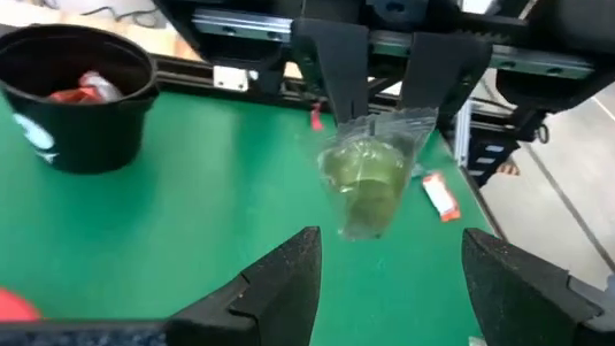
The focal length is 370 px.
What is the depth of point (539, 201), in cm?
230.9
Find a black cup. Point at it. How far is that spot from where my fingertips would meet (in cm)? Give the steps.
Where the fingertips would meet: pixel (394, 243), depth ≈ 11.0 cm
Black cup: pixel (84, 136), depth ≈ 37.9 cm
Forward = object depth - fingertip depth = 37.9 - 11.0 = 26.9 cm
Right of the fingertips ≈ -29.3 cm
Down from the fingertips ≈ -6.2 cm
Straight-line distance = √(forward² + right² + down²) = √(26.9² + (-29.3)² + (-6.2)²) = 40.3 cm
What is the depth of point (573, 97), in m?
0.18
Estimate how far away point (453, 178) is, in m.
0.68
